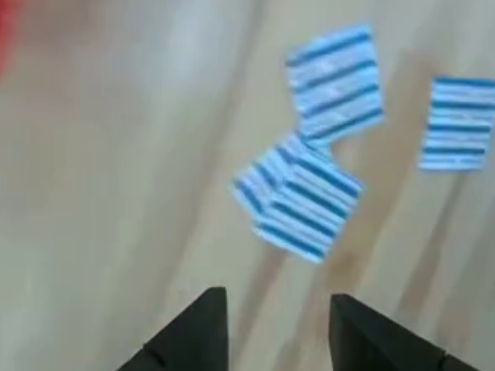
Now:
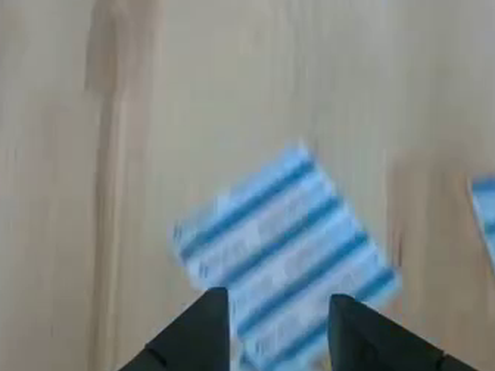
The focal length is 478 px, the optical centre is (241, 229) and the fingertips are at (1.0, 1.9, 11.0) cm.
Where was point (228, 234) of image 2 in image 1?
[314, 60]
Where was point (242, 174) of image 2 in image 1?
[332, 28]
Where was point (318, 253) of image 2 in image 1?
[352, 87]
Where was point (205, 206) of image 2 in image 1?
[307, 40]
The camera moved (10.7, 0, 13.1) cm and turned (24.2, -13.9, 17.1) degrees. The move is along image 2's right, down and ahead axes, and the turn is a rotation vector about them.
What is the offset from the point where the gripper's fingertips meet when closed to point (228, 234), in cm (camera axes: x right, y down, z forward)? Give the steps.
Match in image 1: (314, 60)
Lens distortion: small
With the camera's turn undone = (314, 60) rotated by (-24.2, 13.9, -17.1) degrees = (406, 232)
Shift in x = 406 - 228 = 178 px
Pixels from centre = 406 - 241 = 165 px
Depth = (focal length * move right - pixels from centre * move ahead) / shift = (478 * 10.7 - 165 * 13.1) / 178 = (5114.6 - 2161.5) / 178 = 2953.1 / 178 = 16.6 cm
Right of the camera = (x - centre x) * depth / focal length = (228 - 241) * 16.6 / 478 = -0.5 cm
Down from the camera = (y - centre y) * depth / focal length = (234 - 229) * 16.6 / 478 = 0.2 cm
Offset = (right, down, depth) - fingertips = (-0.5, 0.2, 16.6) - (1.0, 1.9, 11.0) = (-1.5, -1.7, 5.6) cm
If I closed now, would that point be between the fingertips? no
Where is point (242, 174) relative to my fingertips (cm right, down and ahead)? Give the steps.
Match in image 1: (332, 28)
Lens distortion: small
With the camera's turn undone = (332, 28) rotated by (-24.2, 13.9, -17.1) degrees = (412, 199)
Shift in x = 412 - 242 = 170 px
Pixels from centre = 412 - 241 = 171 px
Depth = (focal length * move right - pixels from centre * move ahead) / shift = (478 * 10.7 - 171 * 13.1) / 170 = (5114.6 - 2240.1) / 170 = 2874.5 / 170 = 16.9 cm
Right of the camera = (x - centre x) * depth / focal length = (242 - 241) * 16.9 / 478 = 0.0 cm
Down from the camera = (y - centre y) * depth / focal length = (174 - 229) * 16.9 / 478 = -1.9 cm
Offset = (right, down, depth) - fingertips = (0.0, -1.9, 16.9) - (1.0, 1.9, 11.0) = (-1.0, -3.8, 5.9) cm
If I closed now, would that point be between the fingertips? no
